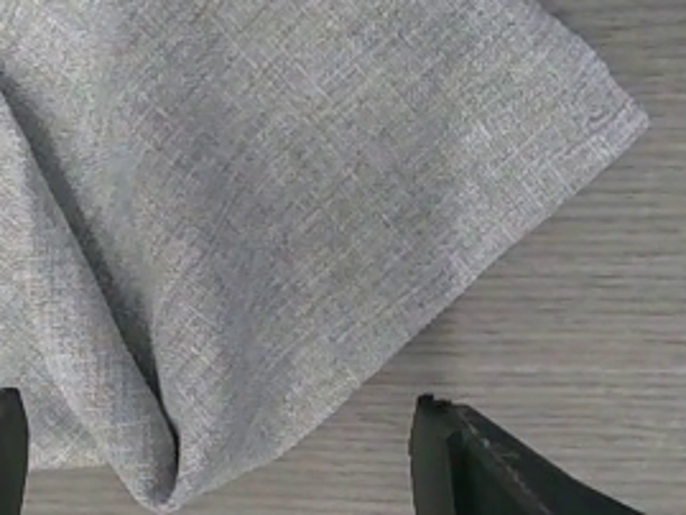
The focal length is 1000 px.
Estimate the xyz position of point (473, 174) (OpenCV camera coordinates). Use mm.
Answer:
(25, -16, 199)

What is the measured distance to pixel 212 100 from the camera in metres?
0.198

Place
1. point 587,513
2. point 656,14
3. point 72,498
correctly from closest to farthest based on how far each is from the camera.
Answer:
point 587,513 → point 656,14 → point 72,498

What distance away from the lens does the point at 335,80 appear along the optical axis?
196mm

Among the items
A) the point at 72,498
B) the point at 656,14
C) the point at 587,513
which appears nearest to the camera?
the point at 587,513

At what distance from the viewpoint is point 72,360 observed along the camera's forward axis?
0.645 feet

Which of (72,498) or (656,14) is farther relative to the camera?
(72,498)

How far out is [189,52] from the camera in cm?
19.6

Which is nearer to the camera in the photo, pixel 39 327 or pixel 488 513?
pixel 488 513

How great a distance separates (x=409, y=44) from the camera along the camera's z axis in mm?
192

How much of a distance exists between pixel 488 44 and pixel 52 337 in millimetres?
102

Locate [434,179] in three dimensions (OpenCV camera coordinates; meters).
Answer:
(0.018, -0.015, 0.200)

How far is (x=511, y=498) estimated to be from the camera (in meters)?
0.105

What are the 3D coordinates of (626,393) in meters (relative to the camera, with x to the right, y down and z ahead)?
(0.056, 0.027, 0.205)

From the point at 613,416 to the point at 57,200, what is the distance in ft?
0.404

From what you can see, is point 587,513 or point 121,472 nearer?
point 587,513

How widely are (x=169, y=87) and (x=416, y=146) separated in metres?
0.050

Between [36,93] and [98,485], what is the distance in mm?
87

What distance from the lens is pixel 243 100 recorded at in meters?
0.198

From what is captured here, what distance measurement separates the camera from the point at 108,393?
197mm

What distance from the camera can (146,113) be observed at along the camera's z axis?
0.199 meters

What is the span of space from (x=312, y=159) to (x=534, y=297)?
0.052 meters

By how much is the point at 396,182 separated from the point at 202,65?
4.5 centimetres
